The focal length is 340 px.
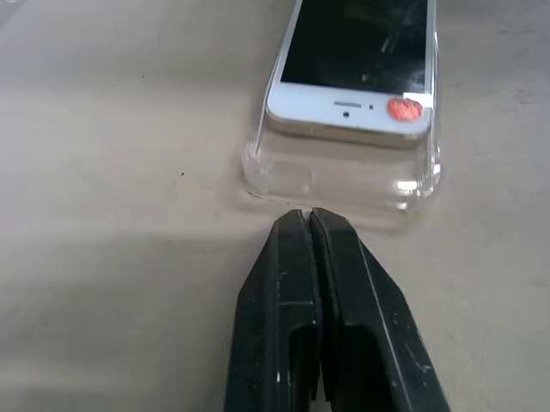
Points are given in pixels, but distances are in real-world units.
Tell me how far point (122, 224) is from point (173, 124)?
0.145ft

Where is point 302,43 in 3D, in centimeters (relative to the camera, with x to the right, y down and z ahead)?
(1.0, -6.3, 13.0)

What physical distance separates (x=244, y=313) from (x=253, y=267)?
1.3 cm

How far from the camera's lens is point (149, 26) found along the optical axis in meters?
0.168

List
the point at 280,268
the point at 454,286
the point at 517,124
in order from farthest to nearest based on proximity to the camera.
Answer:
the point at 517,124, the point at 454,286, the point at 280,268

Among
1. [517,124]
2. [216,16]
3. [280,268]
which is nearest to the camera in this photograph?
[280,268]

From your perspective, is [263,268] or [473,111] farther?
[473,111]

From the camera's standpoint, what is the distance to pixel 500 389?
0.267ft

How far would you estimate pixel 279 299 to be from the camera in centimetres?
6.0

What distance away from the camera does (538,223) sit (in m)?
0.103

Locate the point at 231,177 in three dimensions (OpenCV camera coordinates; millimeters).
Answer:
(-15, -10, 118)

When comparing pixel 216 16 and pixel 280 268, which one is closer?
pixel 280 268

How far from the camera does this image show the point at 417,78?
119 mm

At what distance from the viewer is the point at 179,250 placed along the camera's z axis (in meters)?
0.106

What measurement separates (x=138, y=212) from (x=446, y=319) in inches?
3.89

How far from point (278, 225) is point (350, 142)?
0.049m

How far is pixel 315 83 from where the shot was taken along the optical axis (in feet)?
0.393

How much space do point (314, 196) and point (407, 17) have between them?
0.279ft

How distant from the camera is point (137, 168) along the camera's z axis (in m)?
0.123

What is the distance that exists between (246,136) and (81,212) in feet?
0.208

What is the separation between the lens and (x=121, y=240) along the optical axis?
0.359 ft

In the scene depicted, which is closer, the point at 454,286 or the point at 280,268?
the point at 280,268

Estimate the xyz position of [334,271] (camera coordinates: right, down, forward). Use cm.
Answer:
(1.1, 1.3, 6.6)
